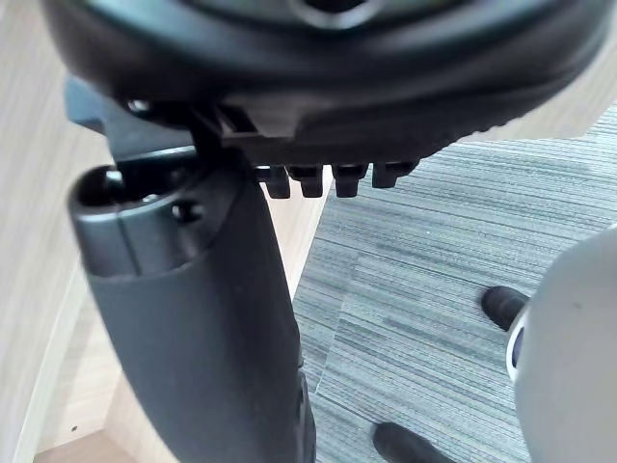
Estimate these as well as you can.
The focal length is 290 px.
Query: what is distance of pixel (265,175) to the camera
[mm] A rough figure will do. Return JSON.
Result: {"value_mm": 98}
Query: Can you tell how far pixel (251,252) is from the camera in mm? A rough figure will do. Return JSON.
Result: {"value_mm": 60}
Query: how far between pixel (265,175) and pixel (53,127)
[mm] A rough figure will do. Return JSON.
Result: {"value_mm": 292}
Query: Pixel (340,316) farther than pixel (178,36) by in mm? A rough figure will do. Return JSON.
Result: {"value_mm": 583}
